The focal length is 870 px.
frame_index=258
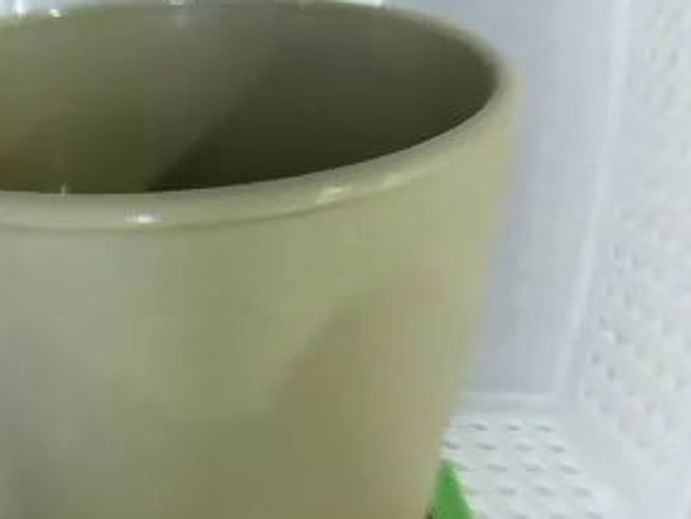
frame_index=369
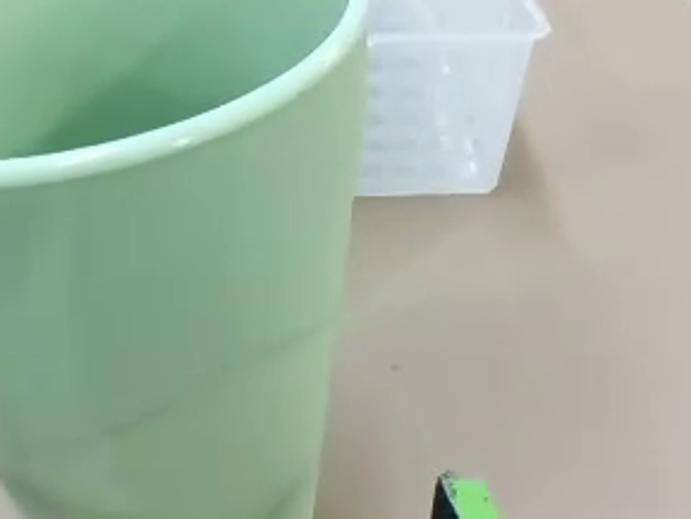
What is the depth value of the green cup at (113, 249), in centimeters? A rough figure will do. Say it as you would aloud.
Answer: ten centimetres
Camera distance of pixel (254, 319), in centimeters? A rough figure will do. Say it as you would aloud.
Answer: twelve centimetres
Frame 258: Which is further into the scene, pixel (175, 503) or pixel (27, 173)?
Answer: pixel (27, 173)
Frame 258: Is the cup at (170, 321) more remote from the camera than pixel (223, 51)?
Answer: no
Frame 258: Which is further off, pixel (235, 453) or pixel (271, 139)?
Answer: pixel (271, 139)
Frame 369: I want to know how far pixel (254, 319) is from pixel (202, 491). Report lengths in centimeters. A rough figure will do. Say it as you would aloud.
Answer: four centimetres
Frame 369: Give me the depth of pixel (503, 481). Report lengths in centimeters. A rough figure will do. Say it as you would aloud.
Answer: twenty-four centimetres
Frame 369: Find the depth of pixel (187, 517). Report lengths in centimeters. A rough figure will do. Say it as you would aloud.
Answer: fourteen centimetres
